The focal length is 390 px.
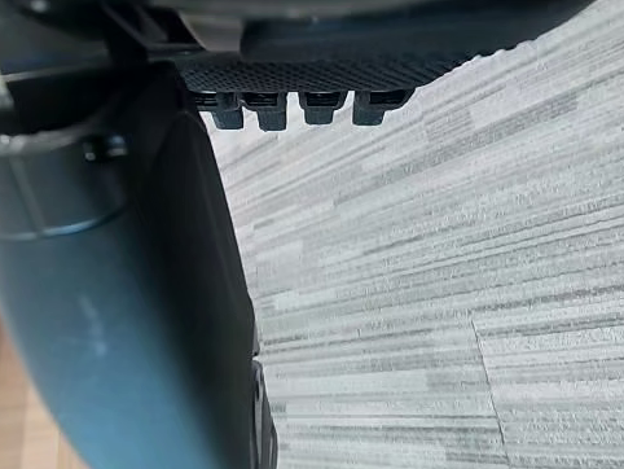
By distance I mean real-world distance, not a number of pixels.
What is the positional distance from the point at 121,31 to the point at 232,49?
1.6 centimetres

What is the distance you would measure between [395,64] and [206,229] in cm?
4.4

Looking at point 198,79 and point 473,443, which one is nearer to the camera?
point 198,79

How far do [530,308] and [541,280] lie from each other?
4.6cm

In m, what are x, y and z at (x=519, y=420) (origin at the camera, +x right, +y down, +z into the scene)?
(0.302, 0.269, 0.596)

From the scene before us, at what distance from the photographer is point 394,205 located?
767 millimetres

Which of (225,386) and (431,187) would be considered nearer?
(225,386)

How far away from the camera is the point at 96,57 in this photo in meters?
0.050

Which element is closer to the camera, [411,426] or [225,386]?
[225,386]

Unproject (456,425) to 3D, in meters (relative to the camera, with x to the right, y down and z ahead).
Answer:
(0.231, 0.304, 0.655)

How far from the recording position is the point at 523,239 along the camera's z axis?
0.611m

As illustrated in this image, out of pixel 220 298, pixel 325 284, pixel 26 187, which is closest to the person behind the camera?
pixel 26 187

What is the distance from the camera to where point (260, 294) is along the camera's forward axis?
99.4 cm

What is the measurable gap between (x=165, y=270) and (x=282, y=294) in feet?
2.952

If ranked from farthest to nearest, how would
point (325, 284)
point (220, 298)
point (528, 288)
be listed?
1. point (325, 284)
2. point (528, 288)
3. point (220, 298)

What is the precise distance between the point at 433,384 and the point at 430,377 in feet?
0.034

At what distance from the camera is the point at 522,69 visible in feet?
2.077

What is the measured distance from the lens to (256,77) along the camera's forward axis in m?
0.071

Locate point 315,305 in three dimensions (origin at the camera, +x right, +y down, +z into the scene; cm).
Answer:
(0.6, 15.3, 87.4)

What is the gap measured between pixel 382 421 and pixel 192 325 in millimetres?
767

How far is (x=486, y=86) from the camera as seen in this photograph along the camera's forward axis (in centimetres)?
67.0

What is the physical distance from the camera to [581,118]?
57.0 cm

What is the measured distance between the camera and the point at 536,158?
60.6 cm
